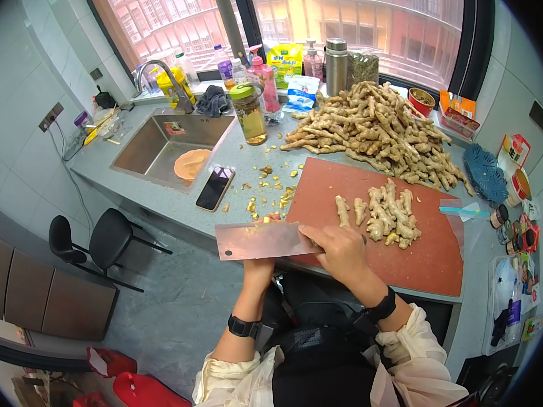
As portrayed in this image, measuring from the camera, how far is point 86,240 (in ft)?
4.376

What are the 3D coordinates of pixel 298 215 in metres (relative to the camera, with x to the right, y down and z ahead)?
(0.069, 0.029, 0.519)

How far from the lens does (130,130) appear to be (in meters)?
0.911

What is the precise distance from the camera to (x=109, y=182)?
73.3cm

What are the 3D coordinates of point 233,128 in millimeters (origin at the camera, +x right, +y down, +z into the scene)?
(-138, -283, 738)

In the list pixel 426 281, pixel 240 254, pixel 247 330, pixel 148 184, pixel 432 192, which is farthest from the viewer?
pixel 148 184

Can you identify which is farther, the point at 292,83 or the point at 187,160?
the point at 187,160

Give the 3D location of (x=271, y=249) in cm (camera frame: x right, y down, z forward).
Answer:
(0.0, 7.3, 32.4)

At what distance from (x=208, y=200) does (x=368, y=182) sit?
1.499 feet

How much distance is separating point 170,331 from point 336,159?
1415mm

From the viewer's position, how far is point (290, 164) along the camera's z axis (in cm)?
61.1

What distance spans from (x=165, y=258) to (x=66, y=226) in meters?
0.779

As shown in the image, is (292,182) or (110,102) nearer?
(292,182)

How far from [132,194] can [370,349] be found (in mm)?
937

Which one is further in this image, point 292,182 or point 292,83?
point 292,83

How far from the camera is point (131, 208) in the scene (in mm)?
1547

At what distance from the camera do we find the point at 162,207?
61.0cm

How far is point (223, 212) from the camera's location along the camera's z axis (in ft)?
1.869

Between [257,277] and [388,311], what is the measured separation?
257 mm

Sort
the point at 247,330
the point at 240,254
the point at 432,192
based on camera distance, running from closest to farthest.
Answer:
the point at 240,254 → the point at 247,330 → the point at 432,192

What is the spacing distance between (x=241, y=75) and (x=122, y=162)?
79.7 cm

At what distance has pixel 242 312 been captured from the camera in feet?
1.130

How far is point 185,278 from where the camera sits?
128.9cm
